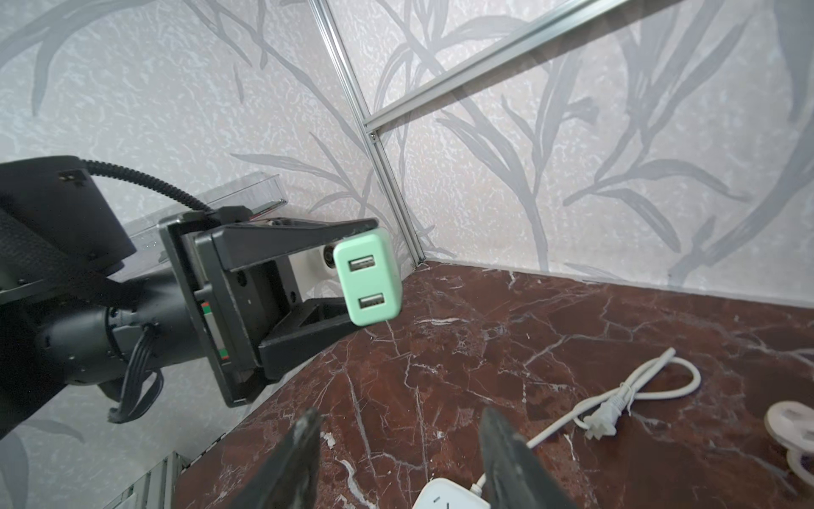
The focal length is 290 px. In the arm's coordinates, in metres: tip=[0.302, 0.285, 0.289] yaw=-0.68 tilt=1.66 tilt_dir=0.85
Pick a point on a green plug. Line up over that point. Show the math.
Green plug: at (363, 253)
Spot straight below the gripper: below the image
Offset right in the image: about 0.000 m
Offset up in the image: about 0.056 m
Image right, in the arm's axes = (cos(yaw), sin(yaw)) = (cos(-0.68), sin(-0.68)) = (0.778, -0.629)
Image up, in the arm's axes = (-sin(yaw), cos(yaw)) = (0.629, 0.778)
Move = offset right * image right + offset up * image up = 0.000 * (0.778, -0.629) + 0.056 * (0.629, 0.778) = (0.035, 0.044) m
Target = tip + move = (0.302, 0.285) + (0.035, 0.044) = (0.337, 0.329) m
Length of the move = sqrt(0.035^2 + 0.044^2) = 0.056 m
Already lined up (within 0.02 m)? 0.056 >= 0.02, so no
